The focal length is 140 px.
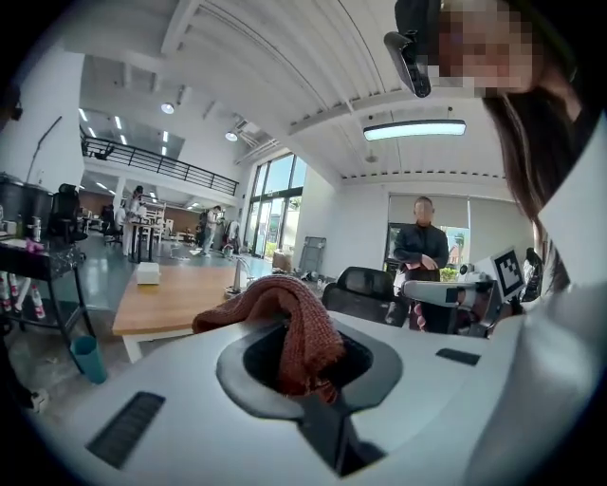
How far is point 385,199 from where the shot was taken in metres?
2.901

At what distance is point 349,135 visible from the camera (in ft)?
6.237

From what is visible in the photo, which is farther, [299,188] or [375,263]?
[299,188]

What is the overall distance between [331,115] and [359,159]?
1316 mm

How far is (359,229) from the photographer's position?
3178 mm

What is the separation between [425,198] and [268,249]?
196.15 inches

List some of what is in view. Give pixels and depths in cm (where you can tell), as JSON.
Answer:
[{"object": "cloth", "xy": [290, 302]}, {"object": "wooden table", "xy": [174, 296], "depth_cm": 64.7}]

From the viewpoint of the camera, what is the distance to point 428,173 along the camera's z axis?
222.6 cm

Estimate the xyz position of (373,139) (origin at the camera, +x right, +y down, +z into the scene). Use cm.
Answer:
(89.0, -129.6, 148.3)

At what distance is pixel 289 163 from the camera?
5.299 m

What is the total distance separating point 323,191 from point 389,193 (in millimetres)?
1701

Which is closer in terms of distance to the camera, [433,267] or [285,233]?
[433,267]

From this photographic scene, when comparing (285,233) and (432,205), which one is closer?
(432,205)

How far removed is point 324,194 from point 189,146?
5824mm

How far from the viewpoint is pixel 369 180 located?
3.029 metres

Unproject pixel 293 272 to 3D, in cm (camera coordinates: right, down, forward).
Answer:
(-25.7, 87.4, 389.2)

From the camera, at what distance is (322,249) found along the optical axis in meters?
3.638

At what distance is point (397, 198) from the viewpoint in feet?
9.484
